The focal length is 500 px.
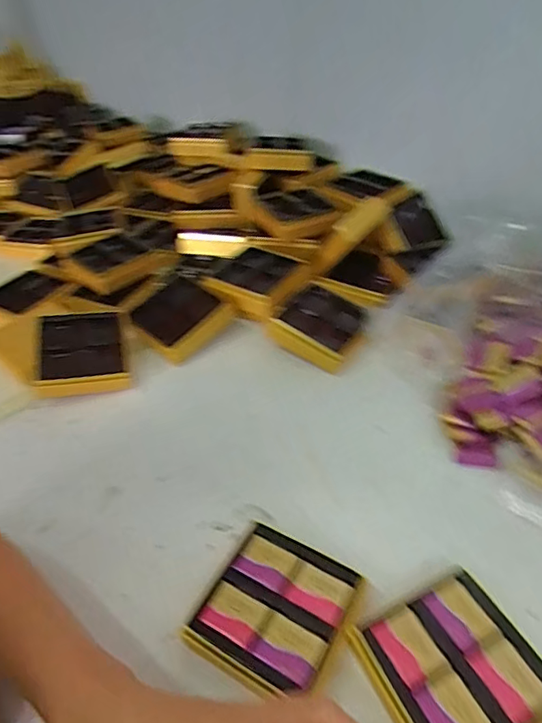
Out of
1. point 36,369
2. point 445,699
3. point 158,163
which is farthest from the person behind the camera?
point 158,163

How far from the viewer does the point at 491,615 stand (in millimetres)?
335

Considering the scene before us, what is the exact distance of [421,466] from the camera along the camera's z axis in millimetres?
462

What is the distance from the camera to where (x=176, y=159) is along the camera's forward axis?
961mm

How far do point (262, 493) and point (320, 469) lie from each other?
5.9 centimetres

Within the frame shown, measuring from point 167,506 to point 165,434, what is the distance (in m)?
0.081

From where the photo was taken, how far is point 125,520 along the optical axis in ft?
1.434

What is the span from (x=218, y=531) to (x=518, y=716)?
0.783ft

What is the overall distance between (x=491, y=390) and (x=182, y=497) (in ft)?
1.031

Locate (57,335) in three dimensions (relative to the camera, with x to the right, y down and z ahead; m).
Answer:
(-0.243, -0.029, 0.569)

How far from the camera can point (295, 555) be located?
0.376 meters

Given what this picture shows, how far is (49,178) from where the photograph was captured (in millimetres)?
998

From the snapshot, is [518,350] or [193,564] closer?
[193,564]

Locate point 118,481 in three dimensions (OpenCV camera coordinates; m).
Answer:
(-0.141, 0.110, 0.463)

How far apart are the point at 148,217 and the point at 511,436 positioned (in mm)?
683

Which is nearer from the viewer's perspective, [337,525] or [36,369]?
[337,525]

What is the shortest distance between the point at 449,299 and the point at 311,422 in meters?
0.213

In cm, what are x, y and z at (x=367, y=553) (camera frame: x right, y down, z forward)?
(7.7, 15.4, 40.1)

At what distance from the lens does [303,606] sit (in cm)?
34.8

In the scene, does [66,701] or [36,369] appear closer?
[66,701]

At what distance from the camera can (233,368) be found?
22.44 inches

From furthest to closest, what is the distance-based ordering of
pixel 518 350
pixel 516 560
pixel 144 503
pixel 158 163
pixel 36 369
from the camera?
pixel 158 163
pixel 36 369
pixel 518 350
pixel 144 503
pixel 516 560

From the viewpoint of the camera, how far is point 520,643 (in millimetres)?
322
